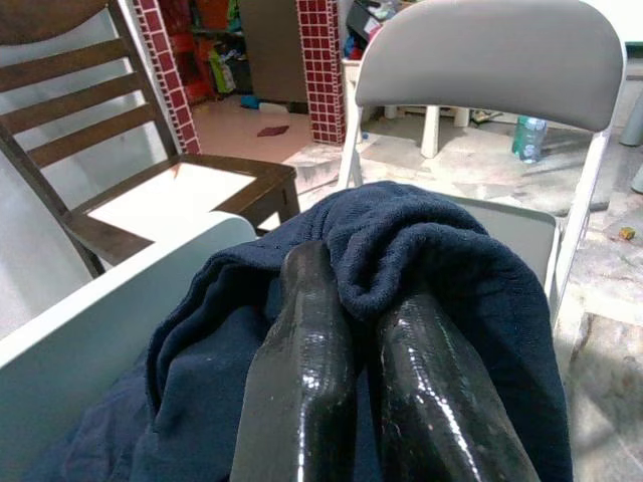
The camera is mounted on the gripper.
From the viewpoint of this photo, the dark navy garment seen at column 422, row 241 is 75 millimetres away.
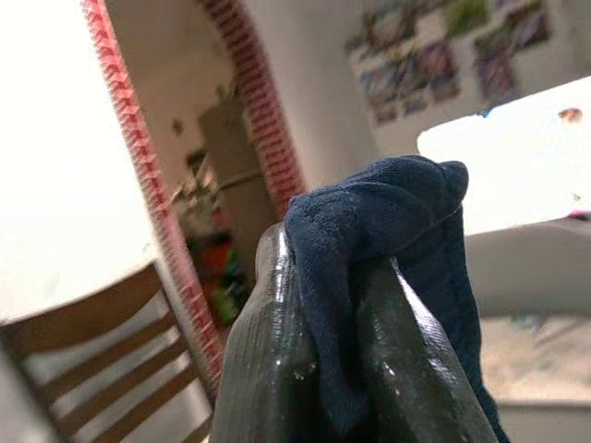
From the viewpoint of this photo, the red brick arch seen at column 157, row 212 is 1119 millimetres away.
